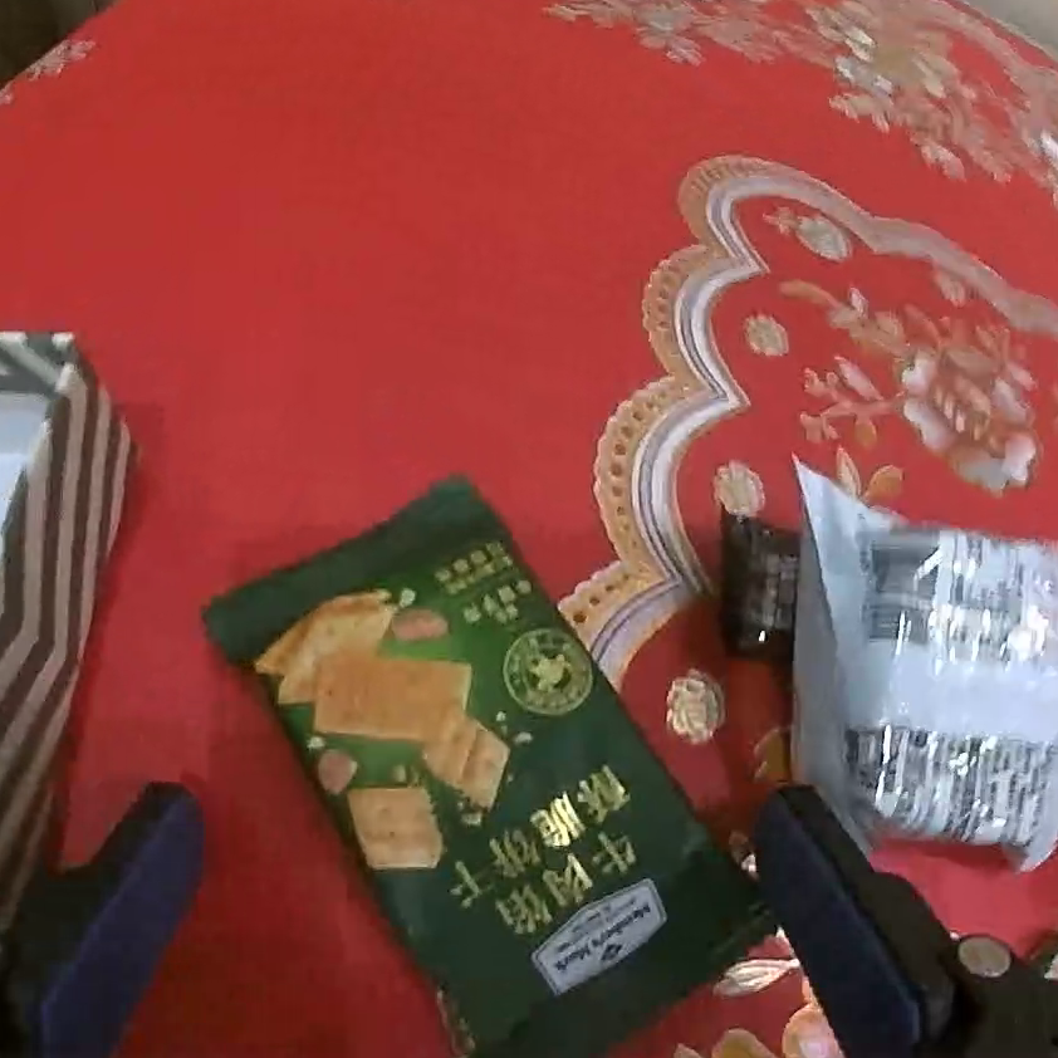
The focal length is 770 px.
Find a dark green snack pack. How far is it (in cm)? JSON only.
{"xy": [553, 881], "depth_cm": 10.7}
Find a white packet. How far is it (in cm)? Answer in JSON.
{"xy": [938, 643], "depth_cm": 10.4}
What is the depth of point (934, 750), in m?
0.102
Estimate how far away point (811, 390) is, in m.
0.158
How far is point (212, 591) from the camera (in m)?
0.130
